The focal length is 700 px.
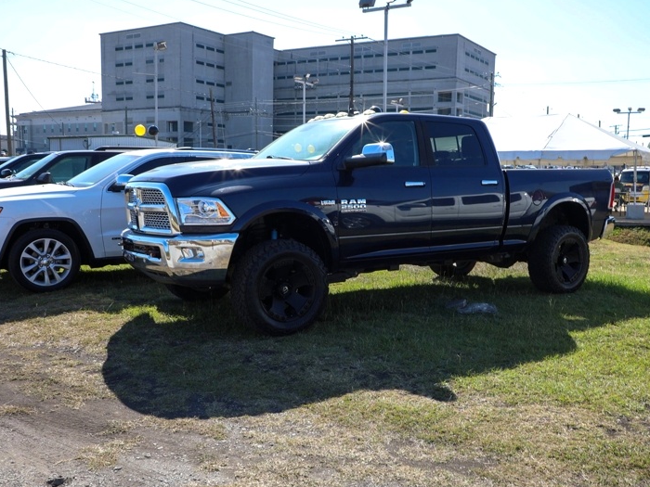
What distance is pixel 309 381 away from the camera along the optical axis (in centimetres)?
518

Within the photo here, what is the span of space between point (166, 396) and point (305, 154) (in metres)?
3.03

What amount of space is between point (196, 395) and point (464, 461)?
206cm

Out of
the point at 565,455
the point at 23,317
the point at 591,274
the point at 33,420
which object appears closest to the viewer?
the point at 565,455

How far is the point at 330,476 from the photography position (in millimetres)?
3641

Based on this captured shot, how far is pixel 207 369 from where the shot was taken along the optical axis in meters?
5.51

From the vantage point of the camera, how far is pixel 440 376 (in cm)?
521

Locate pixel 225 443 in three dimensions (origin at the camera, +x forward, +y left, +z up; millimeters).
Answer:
(4111, 589, -1187)

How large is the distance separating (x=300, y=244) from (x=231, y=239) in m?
0.66

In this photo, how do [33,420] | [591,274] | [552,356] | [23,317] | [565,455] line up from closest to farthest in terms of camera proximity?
[565,455]
[33,420]
[552,356]
[23,317]
[591,274]

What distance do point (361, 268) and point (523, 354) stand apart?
1.87m

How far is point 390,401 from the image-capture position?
4.72 metres

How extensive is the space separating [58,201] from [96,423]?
15.9 ft

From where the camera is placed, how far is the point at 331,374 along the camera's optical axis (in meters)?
5.34

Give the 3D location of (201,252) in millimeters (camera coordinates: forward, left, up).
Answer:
(6085, 1070, -82)

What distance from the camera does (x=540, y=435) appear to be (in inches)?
160

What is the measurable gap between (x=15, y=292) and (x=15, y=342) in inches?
96.6

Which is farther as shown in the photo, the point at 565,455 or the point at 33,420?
the point at 33,420

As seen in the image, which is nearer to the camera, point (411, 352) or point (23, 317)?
point (411, 352)

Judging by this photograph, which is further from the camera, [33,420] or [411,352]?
[411,352]

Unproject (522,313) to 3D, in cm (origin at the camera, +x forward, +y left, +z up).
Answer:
(728, -210, -75)

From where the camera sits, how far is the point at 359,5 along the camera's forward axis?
1090 inches

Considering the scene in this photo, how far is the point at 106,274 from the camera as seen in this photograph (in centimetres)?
1002
